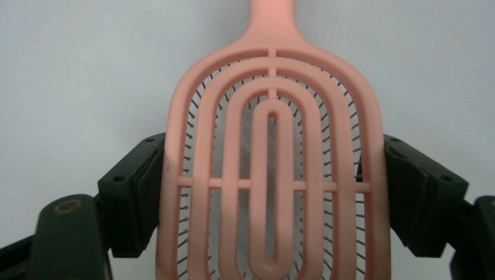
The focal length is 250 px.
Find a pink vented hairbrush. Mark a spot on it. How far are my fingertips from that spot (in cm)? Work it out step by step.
Where the fingertips would meet: at (267, 154), depth ~ 11.2 cm
Pink vented hairbrush: at (319, 203), depth ~ 7.2 cm
Forward = object depth - fingertip depth = 7.2 - 11.2 = -4.0 cm
Right of the fingertips ~ 1.2 cm
Down from the fingertips ~ 1.2 cm
Total distance = sqrt(forward**2 + right**2 + down**2) = sqrt((-4.0)**2 + 1.2**2 + 1.2**2) = 4.3 cm
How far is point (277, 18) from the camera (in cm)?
9.3
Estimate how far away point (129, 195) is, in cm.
6.2
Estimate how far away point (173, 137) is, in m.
0.077
